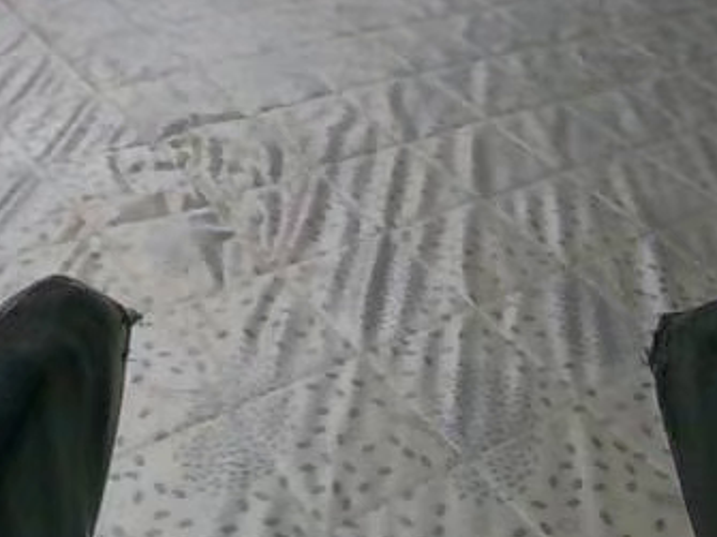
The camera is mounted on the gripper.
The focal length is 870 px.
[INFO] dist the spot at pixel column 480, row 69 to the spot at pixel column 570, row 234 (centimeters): 25.6
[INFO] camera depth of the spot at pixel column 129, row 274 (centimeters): 57.6
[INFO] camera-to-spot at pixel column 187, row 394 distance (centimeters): 50.2
